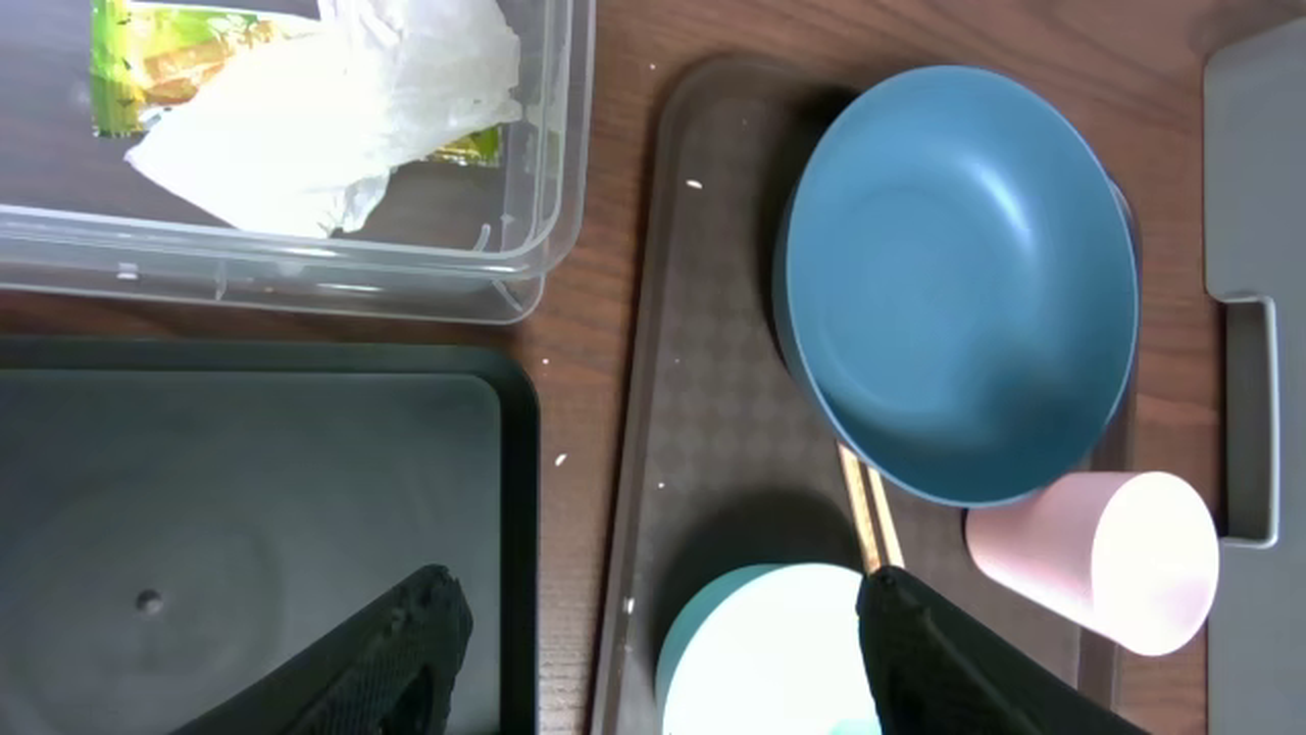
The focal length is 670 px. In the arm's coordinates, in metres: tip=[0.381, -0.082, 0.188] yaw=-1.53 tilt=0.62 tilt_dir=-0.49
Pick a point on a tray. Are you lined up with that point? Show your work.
Tray: at (241, 480)
Spot straight below the gripper: (497, 477)
Offset right in the image ~ -0.095 m
Offset up in the image ~ 0.001 m
Image right, in the arm's axes = (cos(yaw), sin(yaw)) = (cos(-1.53), sin(-1.53)) = (0.041, -0.999)
Image up, in the arm's axes = (-sin(yaw), cos(yaw)) = (0.999, 0.041)
Move = offset right * image right + offset up * image up = -0.095 * (0.041, -0.999) + 0.001 * (0.999, 0.041) = (-0.003, 0.095) m
New position = tip + move = (0.381, -0.082) + (-0.003, 0.095) = (0.378, 0.013) m
Length of the move = sqrt((-0.003)**2 + 0.095**2) = 0.095 m
Lined up (within 0.02 m)? 0.095 >= 0.02, so no
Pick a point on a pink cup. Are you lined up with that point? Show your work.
Pink cup: at (1104, 548)
Spot straight below the gripper: (497, 477)
Offset right in the image ~ 0.231 m
Offset up in the image ~ -0.025 m
Image right, in the arm's axes = (cos(yaw), sin(yaw)) = (cos(-1.53), sin(-1.53)) = (0.041, -0.999)
Image up, in the arm's axes = (-sin(yaw), cos(yaw)) = (0.999, 0.041)
Move = offset right * image right + offset up * image up = 0.231 * (0.041, -0.999) + (-0.025) * (0.999, 0.041) = (-0.016, -0.232) m
New position = tip + move = (0.381, -0.082) + (-0.016, -0.232) = (0.365, -0.314) m
Length of the move = sqrt((-0.016)**2 + (-0.232)**2) = 0.233 m
Lined up (within 0.02 m)? 0.233 >= 0.02, so no
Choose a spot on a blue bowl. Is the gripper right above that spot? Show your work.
Blue bowl: at (960, 272)
Spot straight below the gripper: (497, 477)
Offset right in the image ~ 0.240 m
Offset up in the image ~ 0.104 m
Image right, in the arm's axes = (cos(yaw), sin(yaw)) = (cos(-1.53), sin(-1.53)) = (0.041, -0.999)
Image up, in the arm's axes = (-sin(yaw), cos(yaw)) = (0.999, 0.041)
Move = offset right * image right + offset up * image up = 0.240 * (0.041, -0.999) + 0.104 * (0.999, 0.041) = (0.114, -0.235) m
New position = tip + move = (0.381, -0.082) + (0.114, -0.235) = (0.495, -0.317) m
Length of the move = sqrt(0.114**2 + (-0.235)**2) = 0.261 m
Lined up (within 0.02 m)? 0.261 >= 0.02, so no
